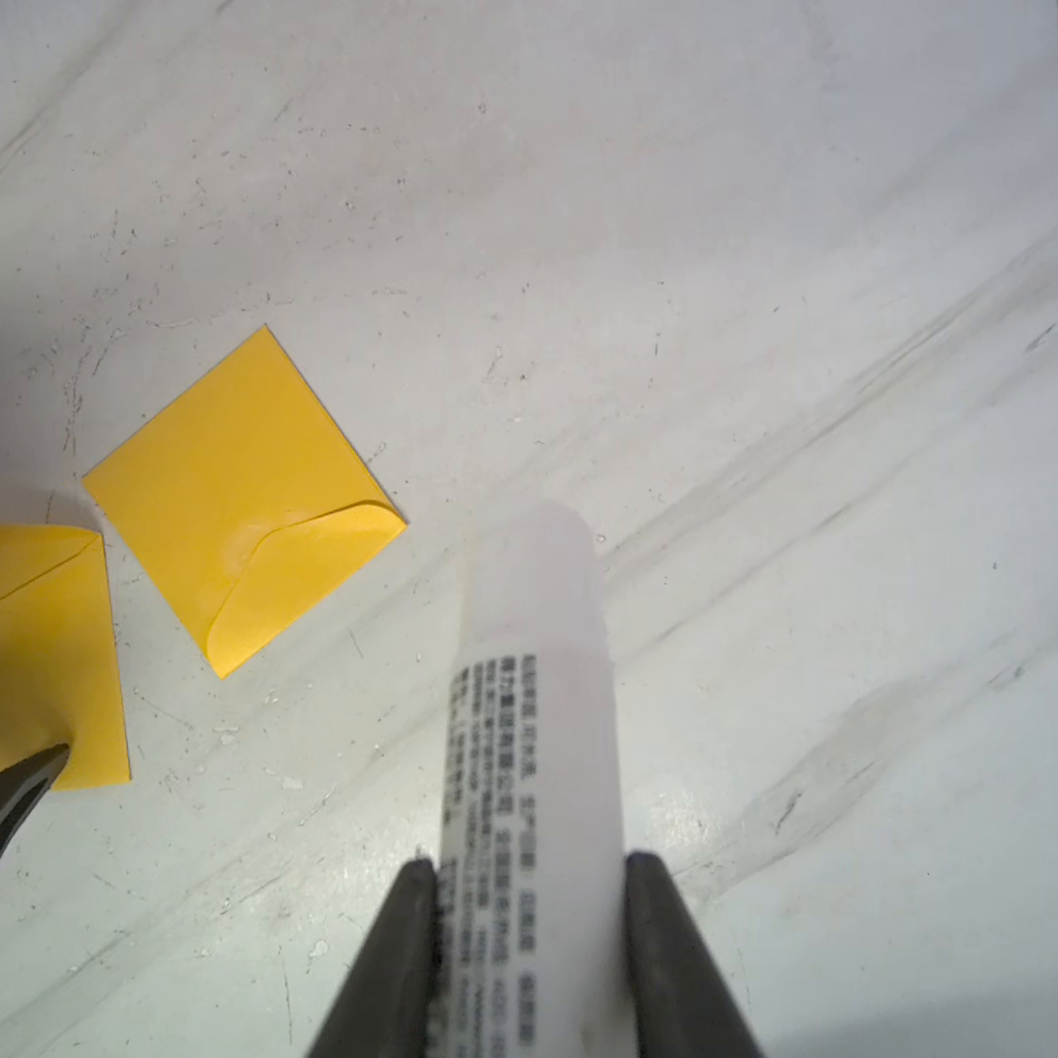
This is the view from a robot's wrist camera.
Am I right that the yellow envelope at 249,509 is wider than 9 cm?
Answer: Yep
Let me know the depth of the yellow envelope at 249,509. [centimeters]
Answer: 31.1 cm
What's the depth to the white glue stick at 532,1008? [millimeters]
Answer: 70 mm
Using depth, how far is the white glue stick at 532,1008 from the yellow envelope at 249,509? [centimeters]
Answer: 27.8 cm
